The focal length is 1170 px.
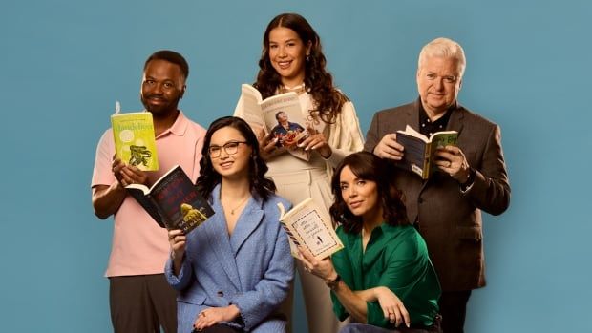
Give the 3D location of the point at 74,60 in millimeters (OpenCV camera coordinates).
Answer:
(-1236, -590, 6488)

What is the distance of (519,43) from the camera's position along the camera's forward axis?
6160mm

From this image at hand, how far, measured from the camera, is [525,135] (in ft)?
20.1

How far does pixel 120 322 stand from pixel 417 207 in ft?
4.48

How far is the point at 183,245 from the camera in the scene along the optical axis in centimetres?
452

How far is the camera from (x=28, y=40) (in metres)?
6.53

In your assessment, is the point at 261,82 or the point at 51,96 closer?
the point at 261,82

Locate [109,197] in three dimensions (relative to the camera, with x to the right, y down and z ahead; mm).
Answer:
(-791, 129, 4938)

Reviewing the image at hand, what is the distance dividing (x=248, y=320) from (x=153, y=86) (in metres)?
1.11

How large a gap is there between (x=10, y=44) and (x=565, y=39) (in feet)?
10.0

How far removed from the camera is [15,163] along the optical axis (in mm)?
6539

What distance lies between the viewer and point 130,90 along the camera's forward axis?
6414 millimetres

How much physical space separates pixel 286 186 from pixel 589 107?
1954mm

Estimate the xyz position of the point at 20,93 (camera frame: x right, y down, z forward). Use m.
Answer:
(-1.54, -0.41, 6.53)

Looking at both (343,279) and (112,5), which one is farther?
(112,5)

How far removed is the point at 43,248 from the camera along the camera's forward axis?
6.49 m

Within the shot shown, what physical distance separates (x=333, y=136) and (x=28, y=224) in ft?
7.41

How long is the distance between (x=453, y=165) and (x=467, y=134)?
28 cm

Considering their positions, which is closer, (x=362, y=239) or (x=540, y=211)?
(x=362, y=239)

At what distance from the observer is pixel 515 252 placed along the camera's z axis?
614 cm

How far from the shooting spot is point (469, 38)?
6.18m
